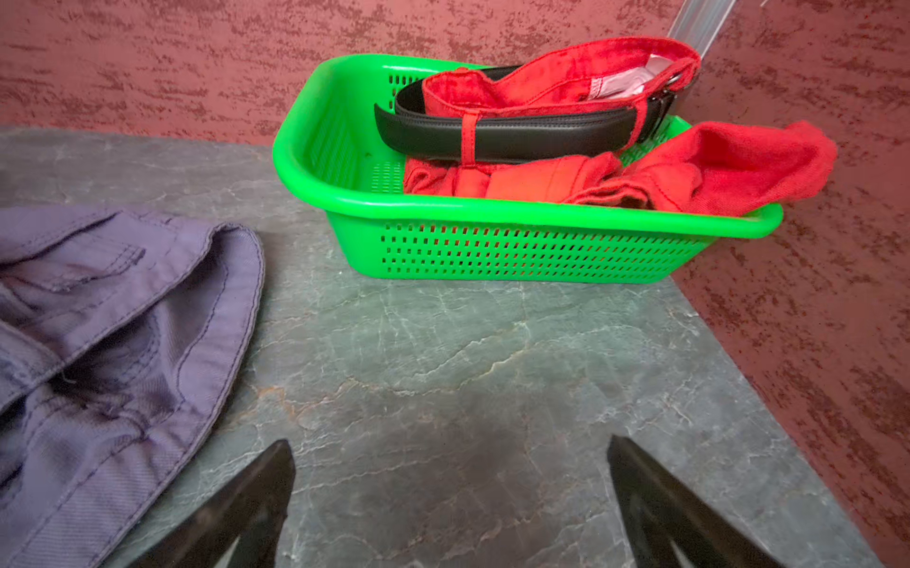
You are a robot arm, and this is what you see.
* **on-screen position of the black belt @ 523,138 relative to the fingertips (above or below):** Above.
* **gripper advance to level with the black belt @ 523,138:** 228 mm.
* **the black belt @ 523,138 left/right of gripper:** Right.
